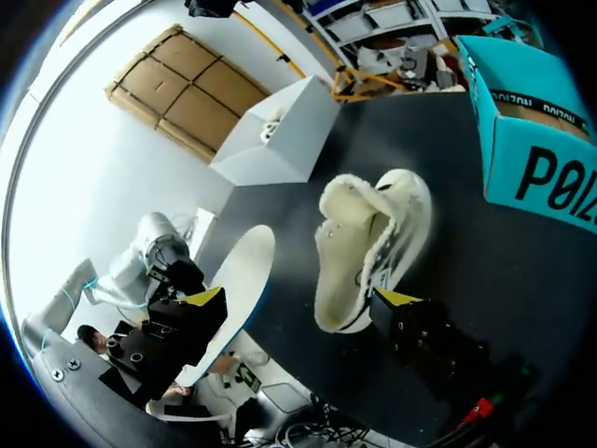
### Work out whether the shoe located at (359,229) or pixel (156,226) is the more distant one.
Of the shoe located at (359,229) and pixel (156,226), the camera is farther from pixel (156,226).

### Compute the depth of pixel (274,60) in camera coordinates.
From the look of it, pixel (274,60) is 1.441 meters from the camera.

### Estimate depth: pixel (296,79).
Pixel (296,79) has a depth from the camera of 1.609 meters.

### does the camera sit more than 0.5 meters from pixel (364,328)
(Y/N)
N

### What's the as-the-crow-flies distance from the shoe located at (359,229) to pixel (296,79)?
From the shoe located at (359,229) to pixel (296,79) it is 1.973 meters.

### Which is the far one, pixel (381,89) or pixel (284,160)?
Comparing pixel (381,89) with pixel (284,160), the object at greater depth is pixel (381,89).

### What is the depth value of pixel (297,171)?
The distance from the camera to pixel (297,171) is 0.442 meters.

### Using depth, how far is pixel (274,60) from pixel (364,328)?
The 3D distance between pixel (274,60) and pixel (364,328) comes to 2.136 meters.

